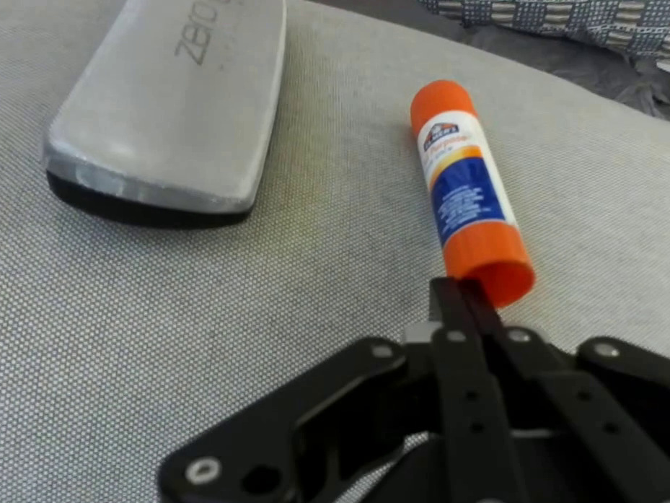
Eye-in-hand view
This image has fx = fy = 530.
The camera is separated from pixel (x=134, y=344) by 16.2 centimeters.
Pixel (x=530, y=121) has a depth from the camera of 27.9 centimeters.
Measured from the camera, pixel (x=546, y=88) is 31.5 centimeters away.
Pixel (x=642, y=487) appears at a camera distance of 7.1 centimeters.
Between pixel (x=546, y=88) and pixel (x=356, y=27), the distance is 12.0 centimeters.
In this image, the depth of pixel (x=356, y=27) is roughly 29.5 centimeters.
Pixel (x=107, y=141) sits 15.1 centimeters from the camera.
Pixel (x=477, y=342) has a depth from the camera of 12.3 centimeters.
